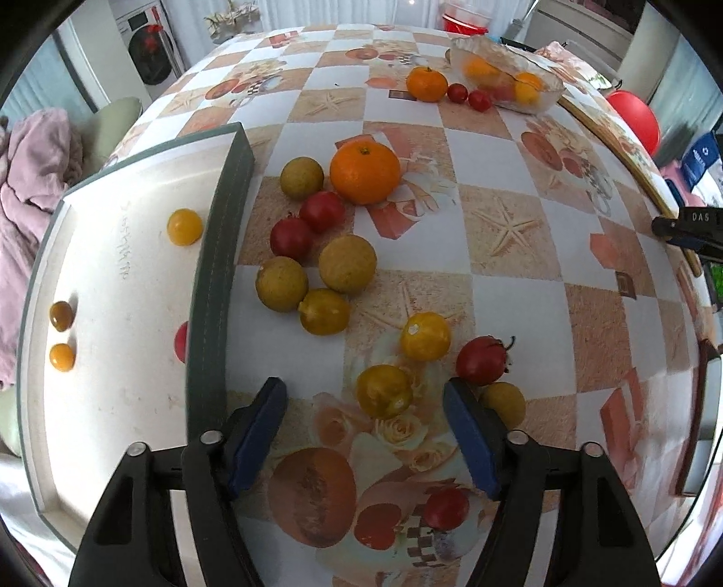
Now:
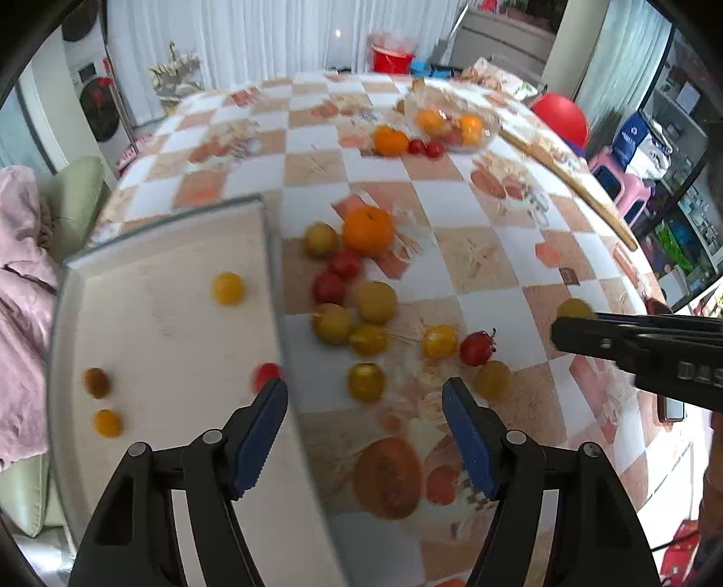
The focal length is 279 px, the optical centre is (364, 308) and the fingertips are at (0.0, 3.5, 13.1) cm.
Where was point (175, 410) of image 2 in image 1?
[114, 355]
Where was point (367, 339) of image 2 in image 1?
[314, 311]
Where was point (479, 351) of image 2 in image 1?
[485, 365]
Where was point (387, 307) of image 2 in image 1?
[356, 272]
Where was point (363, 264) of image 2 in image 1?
[349, 214]
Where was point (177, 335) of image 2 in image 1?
[131, 275]
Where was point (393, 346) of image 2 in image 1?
[361, 327]
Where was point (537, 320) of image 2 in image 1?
[576, 333]
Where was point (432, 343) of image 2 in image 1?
[411, 339]
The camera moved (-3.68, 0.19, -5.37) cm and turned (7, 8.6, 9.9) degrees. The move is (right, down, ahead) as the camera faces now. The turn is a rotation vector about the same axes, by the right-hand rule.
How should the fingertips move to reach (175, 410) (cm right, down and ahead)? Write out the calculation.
In image 1: (114, 355)
Lens distortion: too large to triangulate
Depth ≈ 14.1 cm
Right of the camera ≈ -12.2 cm
Down from the camera ≈ 6.6 cm
Offset = (right, down, depth) - fingertips = (-12.2, 6.6, 14.1) - (0.0, 3.5, 13.1) = (-12.2, 3.1, 1.0) cm
Between the fingers? no
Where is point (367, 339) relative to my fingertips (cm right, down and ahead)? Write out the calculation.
In image 1: (314, 311)
Lens distortion: small
Without the rotation = (314, 311) rotated by (-7, -8.6, -9.9) degrees = (273, 359)
Shift in x = 273 - 367 = -94 px
Pixels from centre = 273 - 364 = -91 px
Depth = (focal length * move right - pixels from centre * move ahead) / shift = (279 * (-3.68) - (-91) * (-5.37)) / (-94) = (-1026.72 - 488.67) / (-94) = -1515.39 / (-94) = 16.1 cm
Right of the camera = (x - centre x) * depth / focal length = (367 - 364) * 16.1 / 279 = 0.2 cm
Down from the camera = (y - centre y) * depth / focal length = (339 - 308) * 16.1 / 279 = 1.8 cm
Offset = (right, down, depth) - fingertips = (0.2, 1.8, 16.1) - (0.0, 3.5, 13.1) = (0.2, -1.7, 3.0) cm
Between the fingers? no
